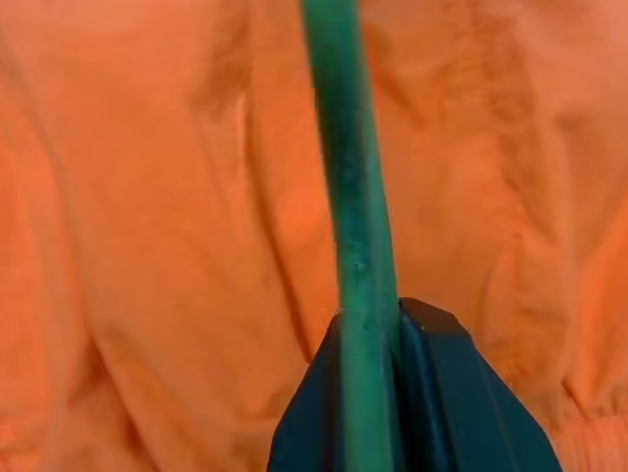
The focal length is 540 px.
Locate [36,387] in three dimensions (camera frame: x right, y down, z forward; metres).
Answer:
(-0.069, 0.038, 0.134)

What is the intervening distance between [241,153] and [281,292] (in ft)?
0.114

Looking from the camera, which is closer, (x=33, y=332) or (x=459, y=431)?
(x=459, y=431)

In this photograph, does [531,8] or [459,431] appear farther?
[531,8]

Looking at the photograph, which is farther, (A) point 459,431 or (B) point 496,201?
(B) point 496,201

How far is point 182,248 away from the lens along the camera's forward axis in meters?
0.134

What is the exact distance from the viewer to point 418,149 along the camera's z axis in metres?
0.130

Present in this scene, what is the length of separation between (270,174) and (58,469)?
87 mm

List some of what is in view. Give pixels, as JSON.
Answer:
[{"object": "wire", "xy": [359, 237]}]

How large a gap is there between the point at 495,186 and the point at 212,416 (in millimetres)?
88

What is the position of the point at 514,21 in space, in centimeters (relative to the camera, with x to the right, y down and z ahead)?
(4.9, -5.2, 13.2)

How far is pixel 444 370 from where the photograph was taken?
6.9 cm

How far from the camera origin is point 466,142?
0.131 metres

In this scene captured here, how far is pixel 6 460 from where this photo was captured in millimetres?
132

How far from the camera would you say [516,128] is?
0.130 metres

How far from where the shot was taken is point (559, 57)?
131 mm

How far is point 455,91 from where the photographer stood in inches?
5.19
